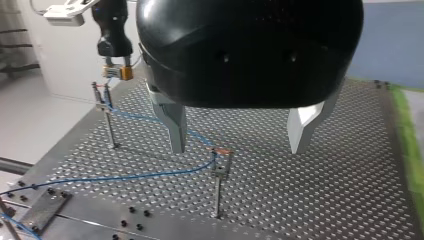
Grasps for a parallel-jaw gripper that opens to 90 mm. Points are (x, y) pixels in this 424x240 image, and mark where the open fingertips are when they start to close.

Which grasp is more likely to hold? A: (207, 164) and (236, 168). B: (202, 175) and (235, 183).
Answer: A

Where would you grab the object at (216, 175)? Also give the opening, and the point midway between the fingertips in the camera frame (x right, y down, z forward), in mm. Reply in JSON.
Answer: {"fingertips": [[205, 160], [238, 162]], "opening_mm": 55, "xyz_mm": [11, 54, 501]}

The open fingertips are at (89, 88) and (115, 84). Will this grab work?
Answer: No

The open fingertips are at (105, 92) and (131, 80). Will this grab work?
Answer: No

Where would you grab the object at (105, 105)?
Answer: [[89, 97], [115, 93]]

